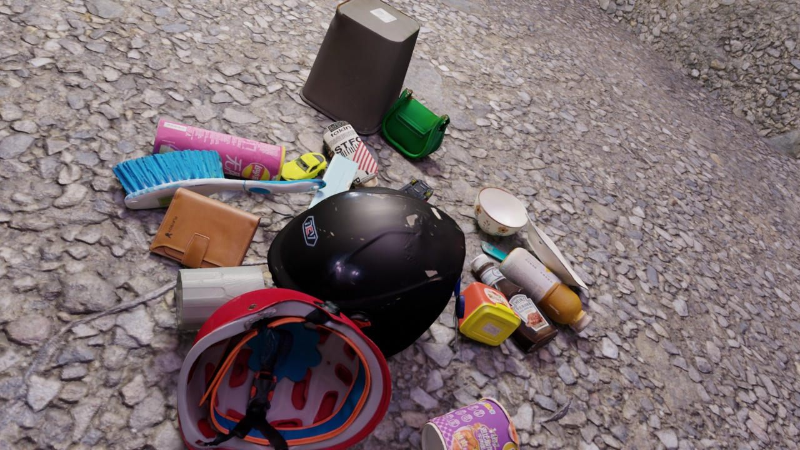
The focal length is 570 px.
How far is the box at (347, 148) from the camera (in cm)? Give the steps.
Opposite edges: (330, 124), (372, 186)
True span ≈ 14.9 cm
Span in pixels = √((372 - 330)² + (186 - 124)²) = 75 px
Depth = focal length · true span / span in pixels = 570 · 14.9 / 75 = 113.2 cm
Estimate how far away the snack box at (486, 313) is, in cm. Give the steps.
Opposite edges: (486, 284), (486, 344)
True span ≈ 10.0 cm
Span in pixels = 344 - 284 = 60 px
Depth = focal length · true span / span in pixels = 570 · 10.0 / 60 = 95.0 cm
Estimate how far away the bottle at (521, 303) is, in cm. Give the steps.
Opposite edges: (473, 259), (545, 344)
True span ≈ 20.2 cm
Span in pixels = √((545 - 473)² + (344 - 259)²) = 111 px
Depth = focal length · true span / span in pixels = 570 · 20.2 / 111 = 103.7 cm
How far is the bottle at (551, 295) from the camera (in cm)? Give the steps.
Opposite edges: (508, 254), (585, 327)
True span ≈ 19.8 cm
Span in pixels = √((585 - 508)² + (327 - 254)²) = 106 px
Depth = focal length · true span / span in pixels = 570 · 19.8 / 106 = 106.5 cm
